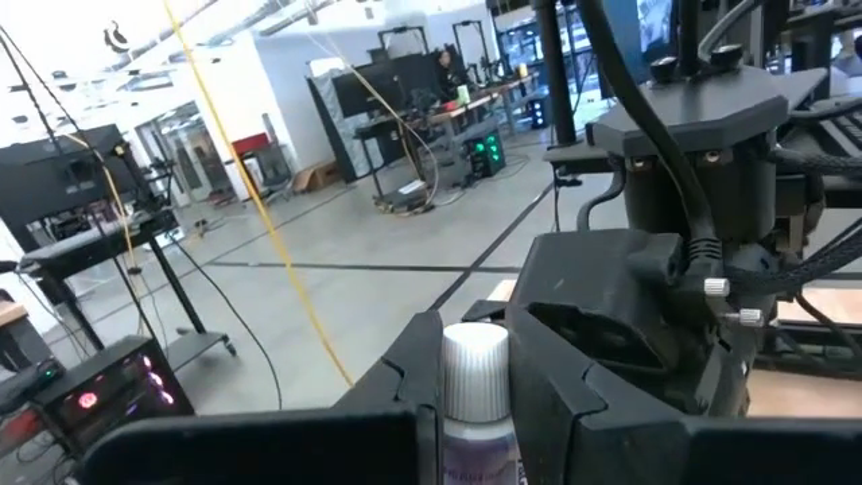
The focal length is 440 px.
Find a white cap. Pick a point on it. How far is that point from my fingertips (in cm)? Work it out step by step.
Where the fingertips would meet: at (474, 323), depth ~ 11.0 cm
White cap: at (474, 341), depth ~ 9.3 cm
Ahead = object depth - fingertip depth = 9.3 - 11.0 = -1.7 cm
Right of the fingertips ~ -0.2 cm
Down from the fingertips ~ 0.1 cm
Total distance = sqrt(ahead**2 + right**2 + down**2) = sqrt((-1.7)**2 + (-0.2)**2 + 0.1**2) = 1.7 cm
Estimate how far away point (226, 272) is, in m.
4.508
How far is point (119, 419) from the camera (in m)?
2.001
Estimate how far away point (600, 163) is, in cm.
99.8
